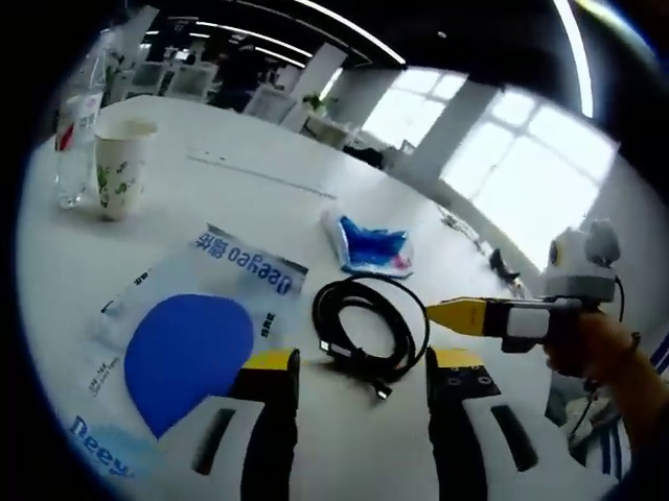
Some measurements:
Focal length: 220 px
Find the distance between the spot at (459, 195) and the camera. About 231 cm
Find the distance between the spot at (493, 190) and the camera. About 200 cm
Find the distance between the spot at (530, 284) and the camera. About 161 cm
